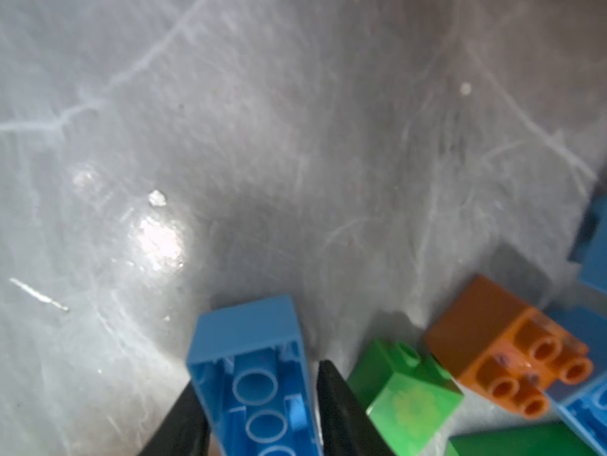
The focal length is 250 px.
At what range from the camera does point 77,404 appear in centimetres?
8.6

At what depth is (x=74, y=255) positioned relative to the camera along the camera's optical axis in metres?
0.070

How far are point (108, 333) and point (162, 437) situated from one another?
0.044 metres

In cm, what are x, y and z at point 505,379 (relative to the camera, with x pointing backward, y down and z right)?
(-8.7, 4.4, 6.1)

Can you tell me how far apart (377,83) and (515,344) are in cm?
8.5

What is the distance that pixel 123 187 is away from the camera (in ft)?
0.222

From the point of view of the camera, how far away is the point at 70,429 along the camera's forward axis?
0.293 ft

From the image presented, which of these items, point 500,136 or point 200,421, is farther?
point 500,136

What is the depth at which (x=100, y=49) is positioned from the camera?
0.057 meters

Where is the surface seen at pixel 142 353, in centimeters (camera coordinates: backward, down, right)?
(-8.5, 4.3, -5.9)

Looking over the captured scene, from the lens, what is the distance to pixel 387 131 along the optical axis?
79mm

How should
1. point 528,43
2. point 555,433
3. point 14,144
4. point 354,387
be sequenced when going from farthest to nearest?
point 555,433
point 354,387
point 528,43
point 14,144

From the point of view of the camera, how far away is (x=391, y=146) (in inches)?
3.16

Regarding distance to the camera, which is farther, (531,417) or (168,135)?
(531,417)

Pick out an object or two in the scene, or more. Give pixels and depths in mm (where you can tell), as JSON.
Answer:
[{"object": "grey table", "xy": [274, 137], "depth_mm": 72}, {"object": "blue brick", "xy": [253, 356]}, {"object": "green brick", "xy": [406, 394], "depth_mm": 94}]

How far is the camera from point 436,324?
0.105 m

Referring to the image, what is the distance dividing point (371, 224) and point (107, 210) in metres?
0.082

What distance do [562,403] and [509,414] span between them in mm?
46
